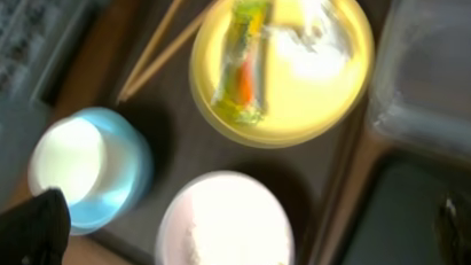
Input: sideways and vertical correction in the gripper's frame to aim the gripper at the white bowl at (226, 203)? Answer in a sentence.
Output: The gripper should go 0.8 inches left and 7.4 inches down.
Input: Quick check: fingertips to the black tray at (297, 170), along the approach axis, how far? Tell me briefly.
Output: Approximately 8.9 inches.
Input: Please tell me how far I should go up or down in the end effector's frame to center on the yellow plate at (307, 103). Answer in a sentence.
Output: It's 4.2 inches down.
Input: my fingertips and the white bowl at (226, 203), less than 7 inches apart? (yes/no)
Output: no
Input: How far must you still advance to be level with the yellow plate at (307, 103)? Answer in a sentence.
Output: That'd be 10.5 inches.
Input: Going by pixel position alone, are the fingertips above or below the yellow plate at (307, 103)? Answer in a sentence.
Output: In the image, the fingertips are below the yellow plate at (307, 103).
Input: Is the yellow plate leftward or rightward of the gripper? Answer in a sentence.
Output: Pretty sure it's right.
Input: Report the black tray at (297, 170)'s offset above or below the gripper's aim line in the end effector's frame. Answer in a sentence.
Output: Move 6.3 inches down.
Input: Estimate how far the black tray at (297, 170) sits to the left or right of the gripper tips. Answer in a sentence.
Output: My estimate is 2.0 inches right.
